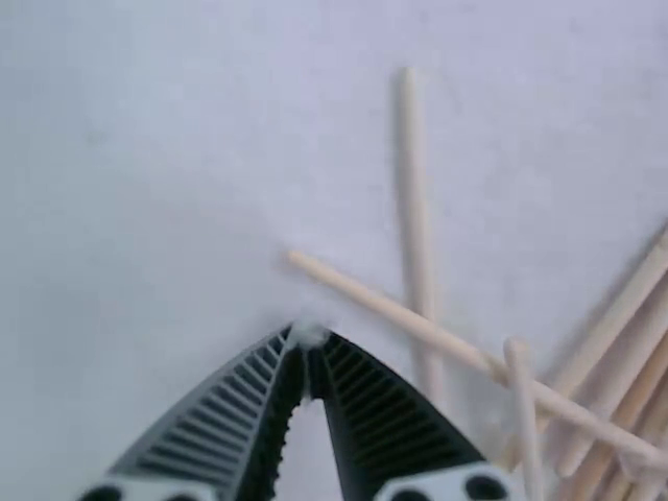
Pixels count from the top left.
Q1. Estimate depth: the spot at <215, 352>. I need it in inches.
A1. 5.5 inches.

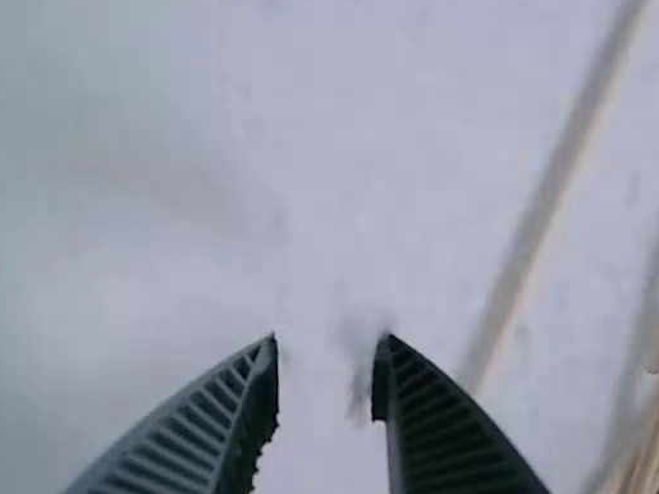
Q2. Estimate depth: the spot at <509, 360>. I need it in inches.
A2. 7.3 inches.

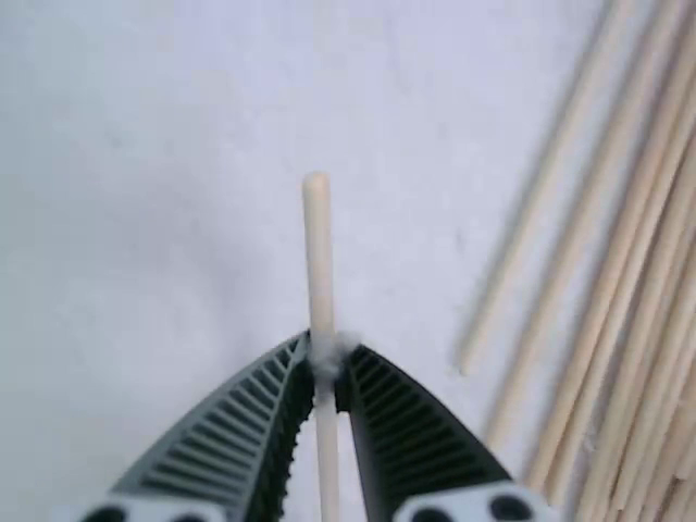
Q3. Estimate depth: the spot at <44, 345>. I need it in inches.
A3. 7.4 inches.

